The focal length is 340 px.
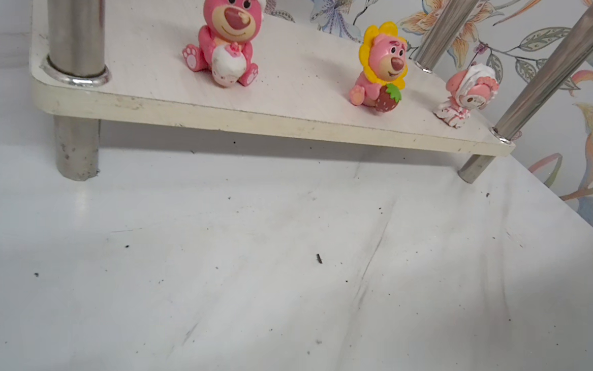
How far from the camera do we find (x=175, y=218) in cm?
22.6

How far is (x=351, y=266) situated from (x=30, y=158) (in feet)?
0.746

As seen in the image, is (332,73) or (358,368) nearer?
(358,368)

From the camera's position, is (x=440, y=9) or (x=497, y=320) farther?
(x=440, y=9)

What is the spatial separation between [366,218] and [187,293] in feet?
0.592

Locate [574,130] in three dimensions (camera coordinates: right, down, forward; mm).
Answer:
(510, -90, 647)

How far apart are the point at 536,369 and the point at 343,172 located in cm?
22.8

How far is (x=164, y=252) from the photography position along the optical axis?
0.204 metres

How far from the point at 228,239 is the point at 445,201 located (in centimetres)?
28.6

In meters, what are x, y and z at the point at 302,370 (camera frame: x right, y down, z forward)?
(0.003, 0.098, 0.186)

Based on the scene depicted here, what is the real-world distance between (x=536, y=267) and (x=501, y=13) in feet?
1.854

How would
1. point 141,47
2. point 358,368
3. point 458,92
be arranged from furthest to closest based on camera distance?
point 458,92 → point 141,47 → point 358,368

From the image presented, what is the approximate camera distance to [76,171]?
8.34 inches

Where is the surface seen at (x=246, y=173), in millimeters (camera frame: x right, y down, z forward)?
(-43, -8, 291)

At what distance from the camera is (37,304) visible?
156mm

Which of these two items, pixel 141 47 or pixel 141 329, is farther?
pixel 141 47

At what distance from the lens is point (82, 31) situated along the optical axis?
17.0 centimetres

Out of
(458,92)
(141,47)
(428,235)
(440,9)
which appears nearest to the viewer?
(141,47)

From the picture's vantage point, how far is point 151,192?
23.4 centimetres

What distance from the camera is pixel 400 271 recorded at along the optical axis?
283mm

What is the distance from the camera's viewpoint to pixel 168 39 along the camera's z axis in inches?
10.02

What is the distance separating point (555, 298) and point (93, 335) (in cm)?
42.4

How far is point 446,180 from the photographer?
452mm
